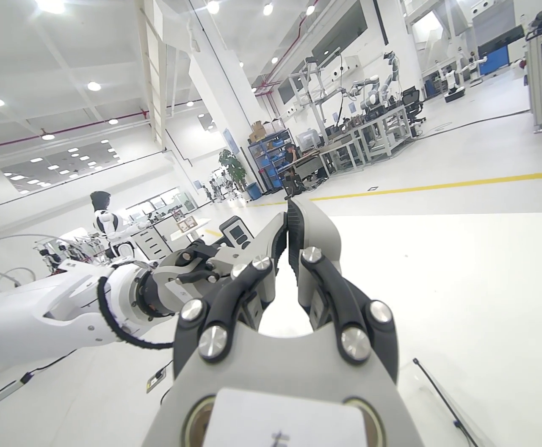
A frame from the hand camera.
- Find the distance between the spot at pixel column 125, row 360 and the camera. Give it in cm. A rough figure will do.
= 165
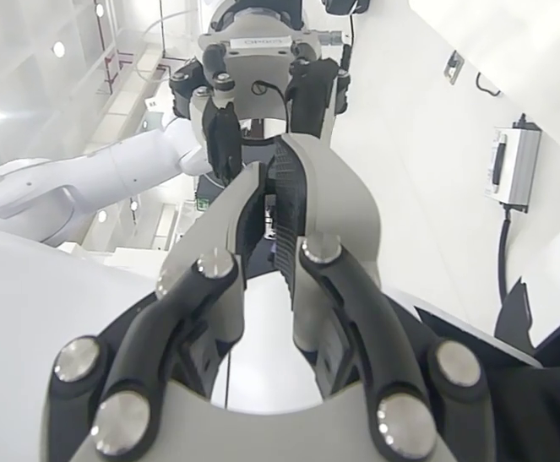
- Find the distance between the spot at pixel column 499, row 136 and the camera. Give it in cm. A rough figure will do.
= 126
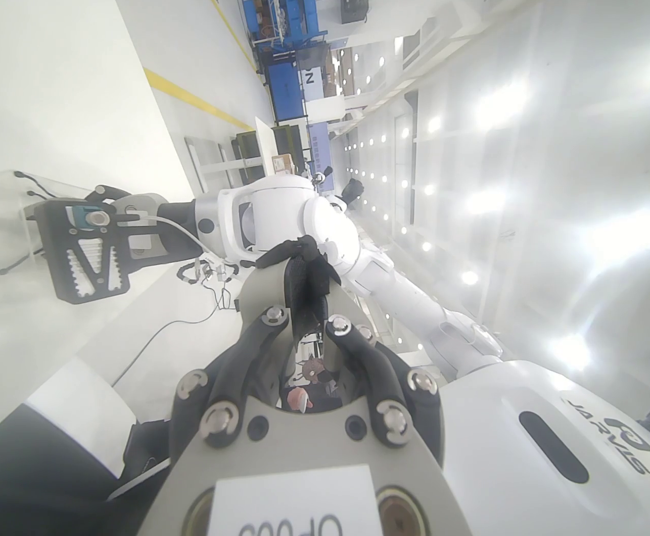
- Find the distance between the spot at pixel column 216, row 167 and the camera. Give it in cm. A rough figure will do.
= 197
